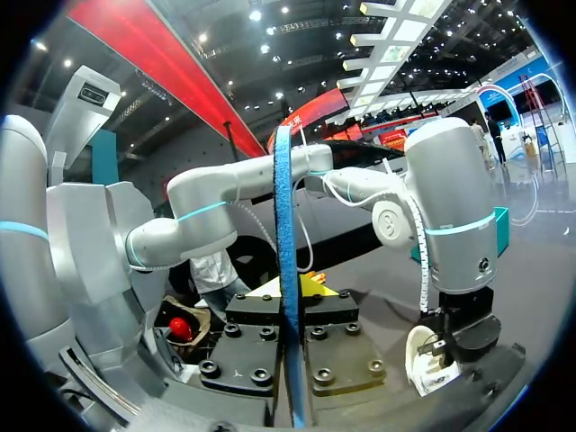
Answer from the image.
I'd like the distance from the camera to point (175, 84). Answer in metres. Roughly 3.77 m
I'd like the distance from the camera to point (243, 54). Answer in metres. Roughly 4.20 m
I'd like the distance from the camera to point (449, 250). Answer in metres. Roughly 0.14 m
